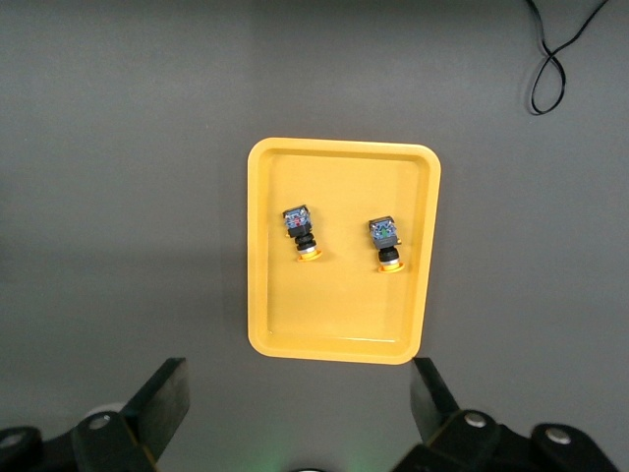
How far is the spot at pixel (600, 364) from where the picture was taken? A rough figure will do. about 24 in
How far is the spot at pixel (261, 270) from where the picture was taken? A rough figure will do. about 23 in
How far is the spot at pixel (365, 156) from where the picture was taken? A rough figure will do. about 21 in
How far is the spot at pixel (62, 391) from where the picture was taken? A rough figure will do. about 26 in
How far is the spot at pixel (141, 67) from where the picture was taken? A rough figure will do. about 21 in
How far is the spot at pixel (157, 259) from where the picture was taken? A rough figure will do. about 24 in
